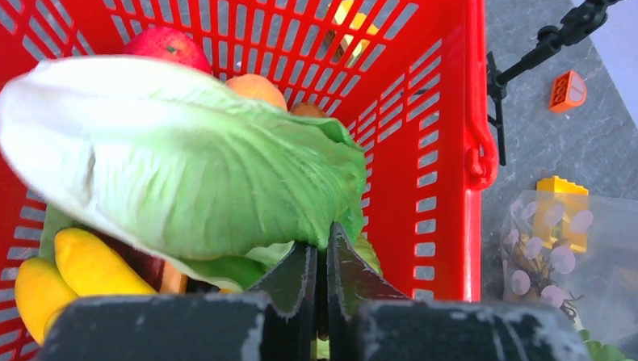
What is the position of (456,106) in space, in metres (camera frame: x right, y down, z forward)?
(0.093, -0.050, 0.233)

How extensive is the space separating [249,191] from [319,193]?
0.027m

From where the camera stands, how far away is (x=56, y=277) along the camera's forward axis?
24.3cm

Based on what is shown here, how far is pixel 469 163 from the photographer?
21.2cm

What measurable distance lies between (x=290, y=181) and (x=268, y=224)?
0.018 m

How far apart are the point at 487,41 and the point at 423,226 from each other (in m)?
0.447

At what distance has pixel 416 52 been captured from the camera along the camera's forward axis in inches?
11.55

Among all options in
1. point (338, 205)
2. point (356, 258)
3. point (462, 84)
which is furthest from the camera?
point (462, 84)

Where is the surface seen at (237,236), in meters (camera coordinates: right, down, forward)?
(-0.032, 0.022, 0.136)

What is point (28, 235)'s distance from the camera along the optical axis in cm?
27.0

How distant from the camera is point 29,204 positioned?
265 millimetres

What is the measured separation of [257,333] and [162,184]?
116 mm

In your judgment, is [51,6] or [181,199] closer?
[181,199]

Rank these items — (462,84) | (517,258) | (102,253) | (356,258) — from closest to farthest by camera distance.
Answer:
(356,258) < (462,84) < (102,253) < (517,258)

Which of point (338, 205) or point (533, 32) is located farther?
point (533, 32)

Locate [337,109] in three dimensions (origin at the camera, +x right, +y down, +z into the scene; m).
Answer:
(0.022, -0.084, 0.413)

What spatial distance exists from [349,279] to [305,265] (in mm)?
16

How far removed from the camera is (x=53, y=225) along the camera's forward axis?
0.276 m

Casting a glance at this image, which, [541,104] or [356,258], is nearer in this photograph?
[356,258]

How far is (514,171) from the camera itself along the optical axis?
520 mm

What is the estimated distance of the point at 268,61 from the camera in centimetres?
37.9

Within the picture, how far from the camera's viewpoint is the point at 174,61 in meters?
0.281

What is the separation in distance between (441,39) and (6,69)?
29.5 cm
